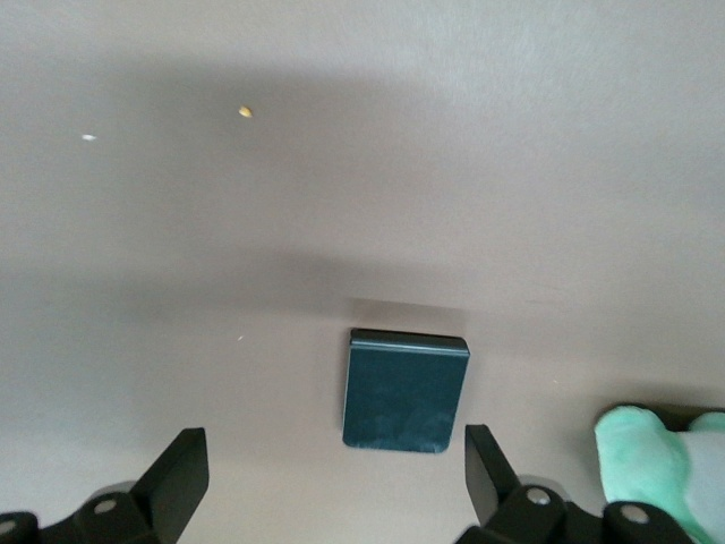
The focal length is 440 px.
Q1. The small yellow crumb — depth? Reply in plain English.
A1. 21.7 centimetres.

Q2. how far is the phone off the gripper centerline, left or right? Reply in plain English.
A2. It comes to 3.8 centimetres to the right.

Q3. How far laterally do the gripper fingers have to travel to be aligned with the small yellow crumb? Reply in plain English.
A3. Estimate: 4.8 centimetres to the left.

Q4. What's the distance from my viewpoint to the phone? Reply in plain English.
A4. That's 27.2 centimetres.

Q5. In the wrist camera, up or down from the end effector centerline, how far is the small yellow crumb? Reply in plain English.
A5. 13.3 centimetres up in the tool frame.

